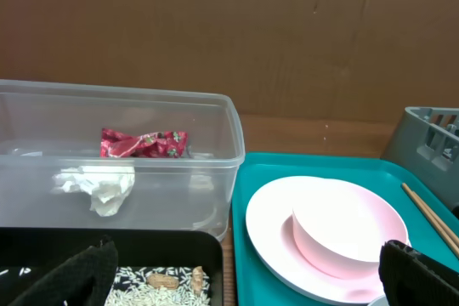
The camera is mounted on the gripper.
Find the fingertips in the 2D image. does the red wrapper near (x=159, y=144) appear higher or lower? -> Higher
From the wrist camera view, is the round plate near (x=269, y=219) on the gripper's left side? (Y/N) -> N
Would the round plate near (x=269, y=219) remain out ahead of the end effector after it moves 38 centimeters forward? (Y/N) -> N
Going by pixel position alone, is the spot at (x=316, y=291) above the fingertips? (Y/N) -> N
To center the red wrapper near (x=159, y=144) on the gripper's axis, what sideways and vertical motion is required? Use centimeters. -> Left by 12.2 centimeters, down by 8.1 centimeters
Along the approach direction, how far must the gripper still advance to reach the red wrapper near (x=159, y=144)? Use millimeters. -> 269 millimeters
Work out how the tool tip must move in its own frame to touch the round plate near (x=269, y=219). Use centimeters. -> Right by 2.3 centimeters, down by 13.9 centimeters, forward by 18.5 centimeters
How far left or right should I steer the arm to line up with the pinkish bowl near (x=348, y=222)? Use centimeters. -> Right by 12.2 centimeters
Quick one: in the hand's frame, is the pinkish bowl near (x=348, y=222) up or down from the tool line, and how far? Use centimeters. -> Down by 15.4 centimeters
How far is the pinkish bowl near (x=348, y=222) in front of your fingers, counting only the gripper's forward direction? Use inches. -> 7.8 inches
